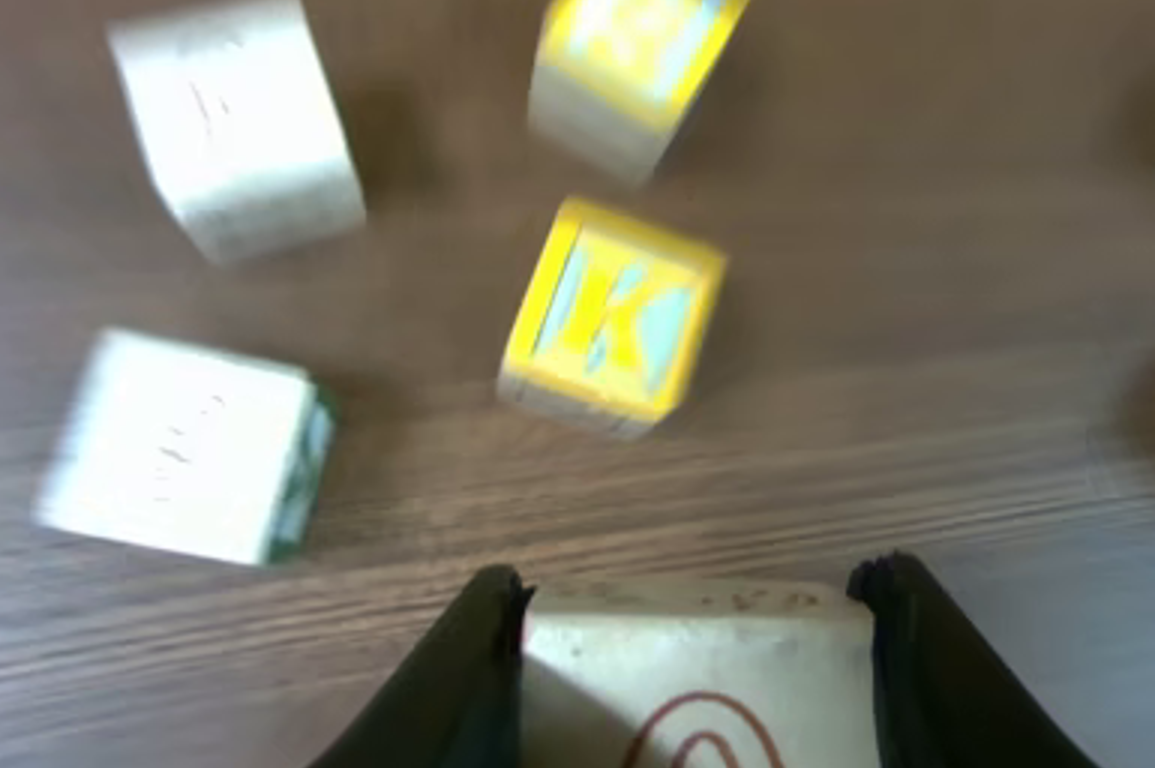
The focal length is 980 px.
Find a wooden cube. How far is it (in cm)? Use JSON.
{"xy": [652, 1], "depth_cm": 19.3}
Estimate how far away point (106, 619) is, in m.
0.171
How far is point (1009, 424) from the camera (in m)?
0.219
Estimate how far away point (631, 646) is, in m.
0.084
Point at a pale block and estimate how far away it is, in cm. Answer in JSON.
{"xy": [232, 106], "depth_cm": 17.0}
